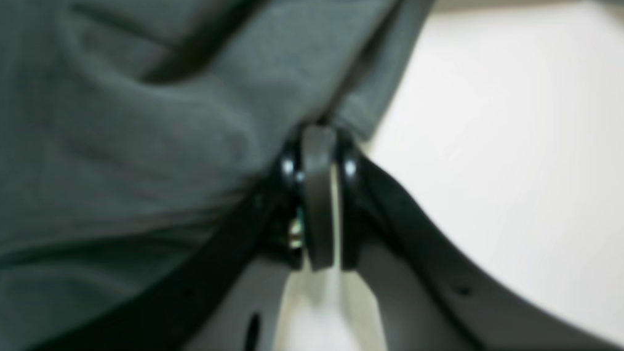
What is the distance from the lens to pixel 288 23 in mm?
116

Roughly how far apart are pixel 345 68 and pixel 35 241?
0.11 m

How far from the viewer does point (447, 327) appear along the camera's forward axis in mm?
52

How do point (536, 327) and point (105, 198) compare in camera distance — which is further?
point (105, 198)

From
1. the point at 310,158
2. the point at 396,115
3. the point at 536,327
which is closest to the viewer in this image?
the point at 536,327

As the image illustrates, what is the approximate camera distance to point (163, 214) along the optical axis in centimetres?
11.2

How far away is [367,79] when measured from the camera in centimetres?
12.2

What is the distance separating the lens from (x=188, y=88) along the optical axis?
0.374ft

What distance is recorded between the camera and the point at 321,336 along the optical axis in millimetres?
137

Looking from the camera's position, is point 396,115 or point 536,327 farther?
point 396,115

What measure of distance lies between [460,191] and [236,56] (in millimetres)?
101

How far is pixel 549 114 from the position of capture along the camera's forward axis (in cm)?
13.7

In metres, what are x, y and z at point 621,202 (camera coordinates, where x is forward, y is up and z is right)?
(0.142, -0.012, 0.139)

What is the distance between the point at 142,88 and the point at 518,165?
0.478ft

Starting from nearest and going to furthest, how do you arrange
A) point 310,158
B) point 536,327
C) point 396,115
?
point 536,327 → point 310,158 → point 396,115

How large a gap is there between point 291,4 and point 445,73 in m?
0.07

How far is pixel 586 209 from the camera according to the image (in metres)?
0.14

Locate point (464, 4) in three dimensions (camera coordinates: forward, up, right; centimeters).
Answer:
(13.1, 6.8, 6.1)

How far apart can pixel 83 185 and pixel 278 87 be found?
0.07 metres

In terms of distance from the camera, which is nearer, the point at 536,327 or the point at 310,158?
the point at 536,327

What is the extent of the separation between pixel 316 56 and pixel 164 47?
0.05 metres

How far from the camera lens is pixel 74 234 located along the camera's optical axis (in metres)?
0.11

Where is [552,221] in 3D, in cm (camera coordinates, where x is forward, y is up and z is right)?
(14.1, -2.0, 10.5)
